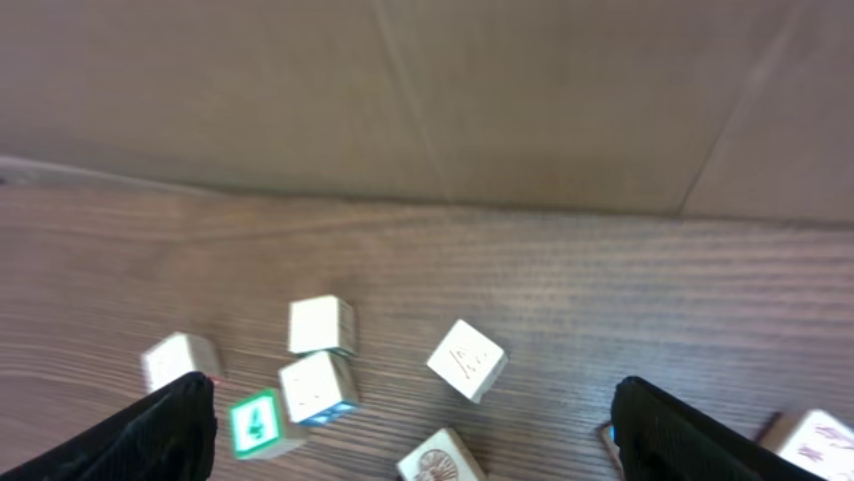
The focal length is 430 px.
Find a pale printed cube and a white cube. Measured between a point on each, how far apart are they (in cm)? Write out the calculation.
Pale printed cube: at (182, 354), depth ≈ 26.9 cm
White cube: at (467, 360), depth ≈ 22.4 cm
Gap across the image ≈ 17.4 cm
Depth gap = 26.9 - 22.4 = 4.5 cm
Distance = sqrt(gap across the image^2 + depth gap^2) = sqrt(17.4^2 + 4.5^2) = 18.0 cm
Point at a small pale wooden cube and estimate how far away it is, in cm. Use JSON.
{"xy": [441, 460], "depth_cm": 20.7}
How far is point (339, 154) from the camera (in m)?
0.291
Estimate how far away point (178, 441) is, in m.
0.080
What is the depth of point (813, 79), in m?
0.163
